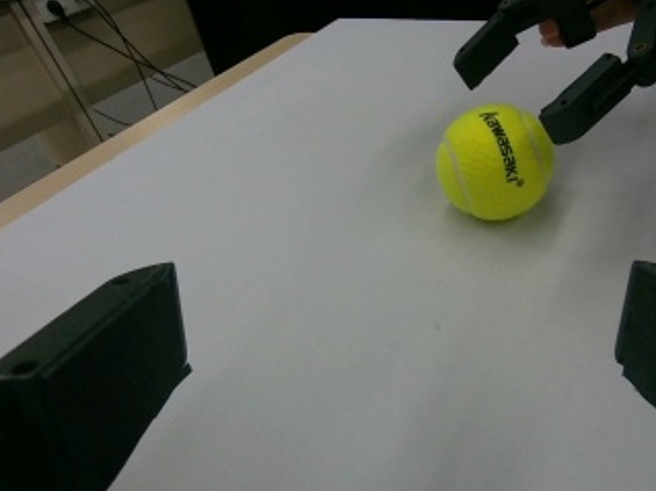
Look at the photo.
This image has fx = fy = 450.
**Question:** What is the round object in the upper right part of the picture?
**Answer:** A yellow tennis ball

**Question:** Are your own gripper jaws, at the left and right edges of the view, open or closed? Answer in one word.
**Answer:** Open

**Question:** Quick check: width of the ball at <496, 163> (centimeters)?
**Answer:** About 6.4 cm.

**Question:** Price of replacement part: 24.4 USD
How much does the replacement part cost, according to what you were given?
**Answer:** The replacement part costs 24.4 USD.

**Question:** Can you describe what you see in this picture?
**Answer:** A yellow tennis ball sits on a white tabletop near a second dark gripper, with my own dark gripper jaws at the left and right edges and some cables in the background.

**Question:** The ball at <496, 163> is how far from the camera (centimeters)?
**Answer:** Its depth is about 23.5 cm.

